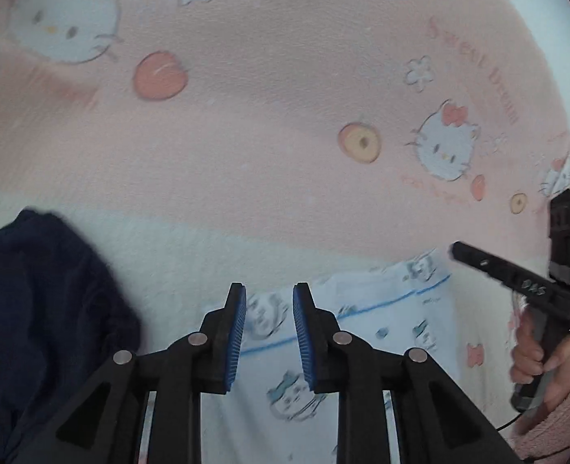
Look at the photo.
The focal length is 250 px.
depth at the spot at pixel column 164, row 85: 9.8 in.
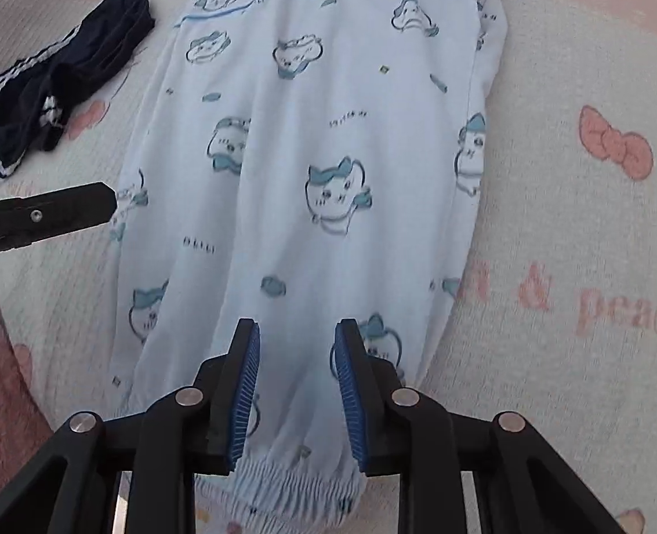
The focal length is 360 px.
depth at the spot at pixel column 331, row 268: 6.5 in.
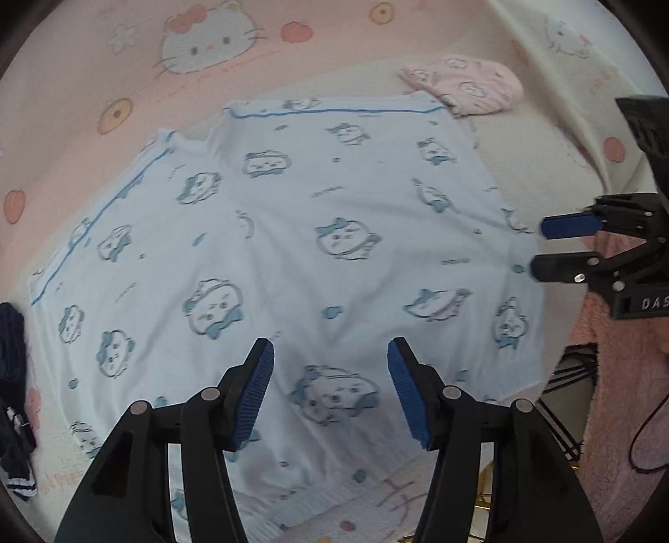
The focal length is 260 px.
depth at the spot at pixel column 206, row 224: 7.5 in.
